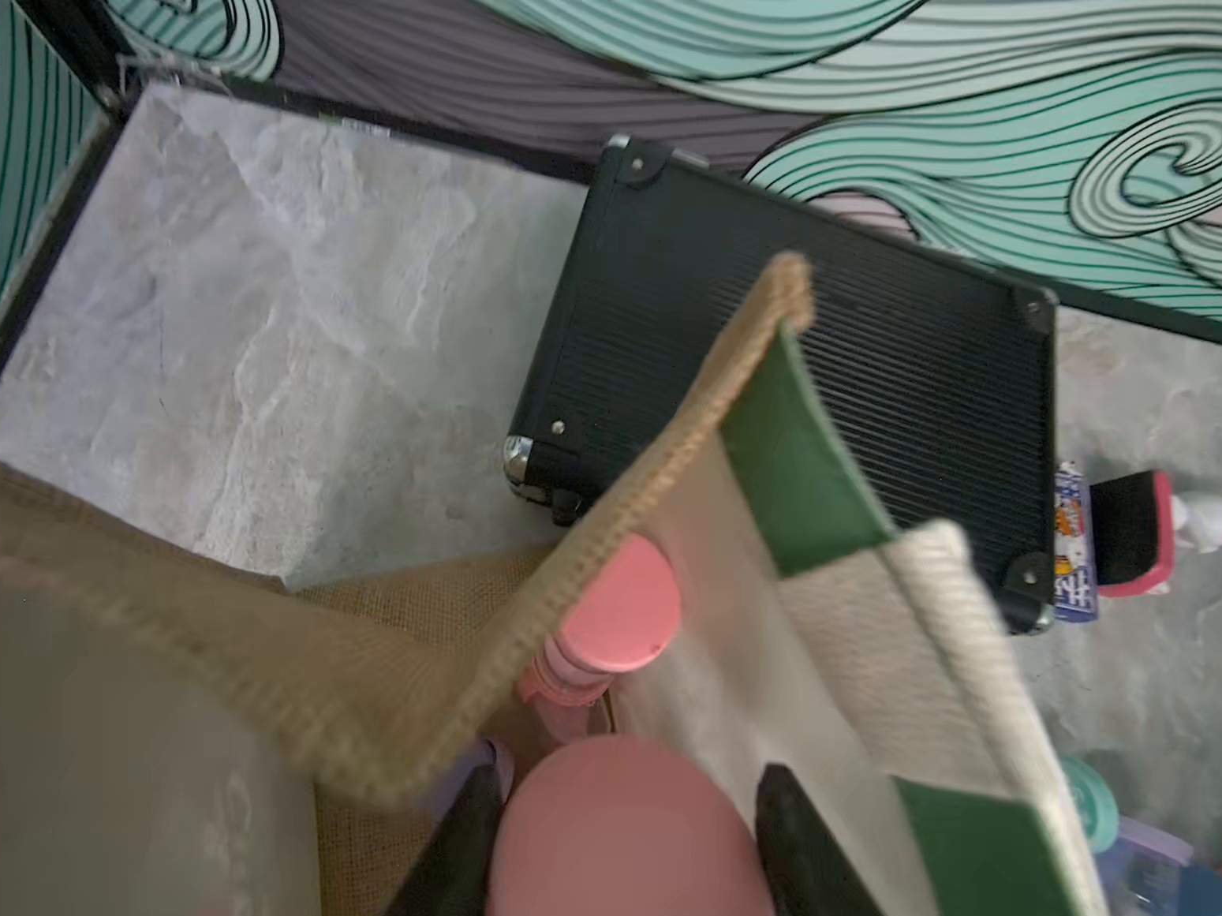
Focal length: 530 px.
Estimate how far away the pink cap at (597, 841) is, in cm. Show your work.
True size ≈ 3.8 cm
Opposite edges: (496, 841), (753, 841)
Size in pixels = 753 − 496 = 257 px
Distance from the camera = focal length × true size / size in pixels = 530 × 3.8 / 257 = 7.8 cm
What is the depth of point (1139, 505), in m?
0.330
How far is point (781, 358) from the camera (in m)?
0.089
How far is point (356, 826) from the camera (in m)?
0.246
